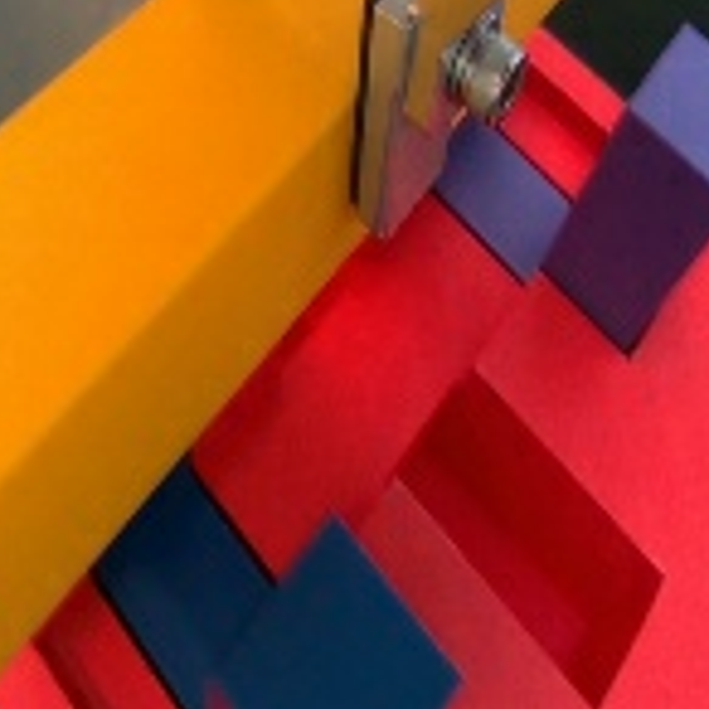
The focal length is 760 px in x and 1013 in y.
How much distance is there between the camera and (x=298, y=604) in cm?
13.2

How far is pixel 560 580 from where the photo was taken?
240 mm

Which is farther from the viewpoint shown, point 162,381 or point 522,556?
point 522,556

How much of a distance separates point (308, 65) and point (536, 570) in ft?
0.54

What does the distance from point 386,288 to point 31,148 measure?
0.452 ft

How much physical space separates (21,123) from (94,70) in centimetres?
1.3

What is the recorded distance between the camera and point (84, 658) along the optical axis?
182 millimetres

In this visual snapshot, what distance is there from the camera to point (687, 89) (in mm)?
188

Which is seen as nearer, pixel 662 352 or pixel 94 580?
pixel 94 580

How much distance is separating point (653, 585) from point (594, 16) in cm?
19.5

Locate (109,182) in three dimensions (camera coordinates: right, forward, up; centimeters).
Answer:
(-3.6, 10.6, 1.9)

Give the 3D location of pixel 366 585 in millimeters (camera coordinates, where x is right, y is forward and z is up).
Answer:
(2, 135, -30)

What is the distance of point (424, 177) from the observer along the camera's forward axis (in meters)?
0.13

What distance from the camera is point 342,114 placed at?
0.12m

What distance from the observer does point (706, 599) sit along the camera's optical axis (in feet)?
0.67

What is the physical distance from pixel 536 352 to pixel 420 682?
10.7cm

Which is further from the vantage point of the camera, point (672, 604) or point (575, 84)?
point (575, 84)

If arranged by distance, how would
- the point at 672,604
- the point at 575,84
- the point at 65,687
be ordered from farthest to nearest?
the point at 575,84
the point at 672,604
the point at 65,687

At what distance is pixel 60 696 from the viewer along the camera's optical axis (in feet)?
0.55

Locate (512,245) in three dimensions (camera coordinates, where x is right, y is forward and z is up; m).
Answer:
(0.049, 0.245, 0.026)

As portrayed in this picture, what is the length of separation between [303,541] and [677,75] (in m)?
0.13

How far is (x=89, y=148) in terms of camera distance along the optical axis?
108 millimetres

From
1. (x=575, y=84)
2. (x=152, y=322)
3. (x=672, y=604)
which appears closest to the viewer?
(x=152, y=322)
